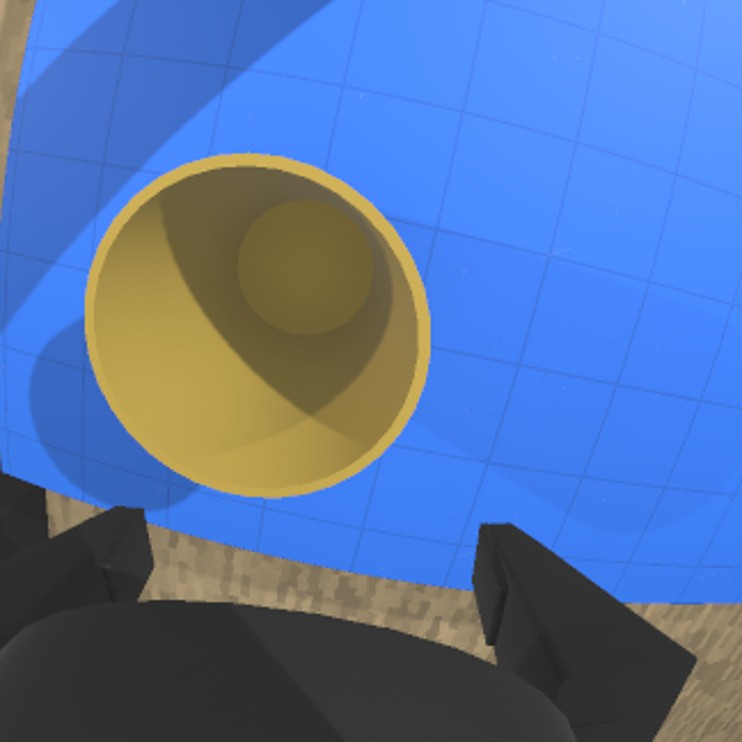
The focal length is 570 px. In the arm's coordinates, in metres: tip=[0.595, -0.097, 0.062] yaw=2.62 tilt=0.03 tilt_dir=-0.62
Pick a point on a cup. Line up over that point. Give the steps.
Cup: at (257, 326)
Spot straight below the gripper: (340, 396)
Error right in the picture ≈ -0.038 m
Error up in the picture ≈ 0.007 m
Picture right, in the arm's axes = (cos(yaw), sin(yaw)) = (cos(2.62), sin(2.62)) = (-0.867, 0.498)
Picture up, in the arm's axes = (-sin(yaw), cos(yaw)) = (-0.498, -0.867)
Move = error right × picture right + error up × picture up = -0.038 × (-0.867, 0.498) + 0.007 × (-0.498, -0.867) = (0.029, -0.025) m
New position = tip + move = (0.595, -0.097) + (0.029, -0.025) = (0.624, -0.122) m
Distance to move = √(0.029² + (-0.025)²) = 0.038 m
Lined up before the move (within 0.02 m)? 0.038 ≥ 0.02, so no
